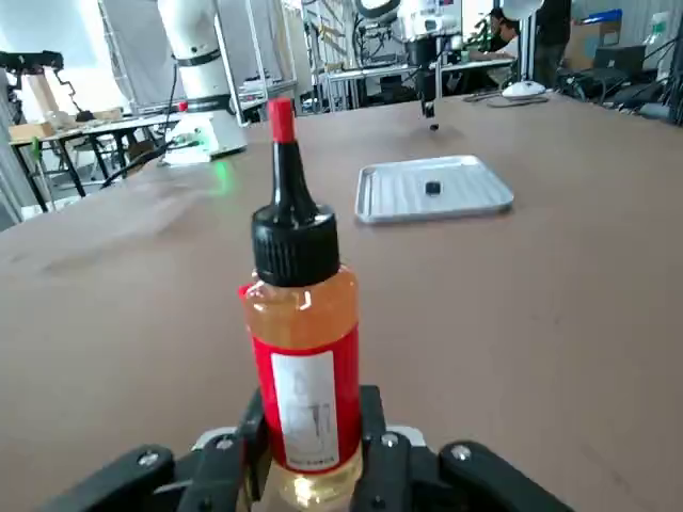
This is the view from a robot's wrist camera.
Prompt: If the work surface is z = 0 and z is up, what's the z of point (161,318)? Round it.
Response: ~0 cm

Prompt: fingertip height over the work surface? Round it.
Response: ~8 cm

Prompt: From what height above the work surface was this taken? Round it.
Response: ~19 cm

